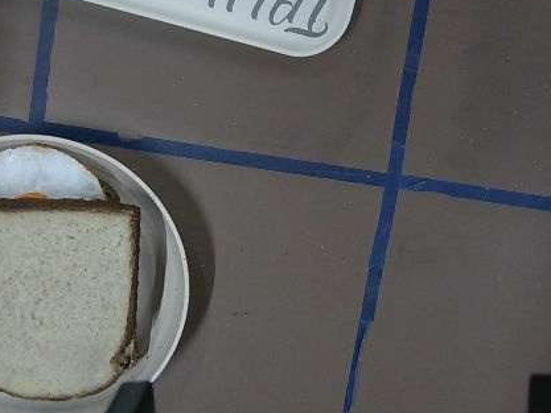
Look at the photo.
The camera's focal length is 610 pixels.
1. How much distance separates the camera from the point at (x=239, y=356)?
44.8 cm.
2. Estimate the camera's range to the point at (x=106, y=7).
Roughly 40.4 cm.
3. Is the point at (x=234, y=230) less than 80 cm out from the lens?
Yep
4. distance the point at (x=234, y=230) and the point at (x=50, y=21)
Approximately 18.7 cm.
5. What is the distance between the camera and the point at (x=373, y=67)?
Looks like 41.4 cm.
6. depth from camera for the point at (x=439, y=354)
Approximately 44.9 cm.
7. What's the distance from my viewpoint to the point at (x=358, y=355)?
It's about 44.8 cm away.
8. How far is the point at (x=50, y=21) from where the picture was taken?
It's roughly 40.6 cm from the lens.
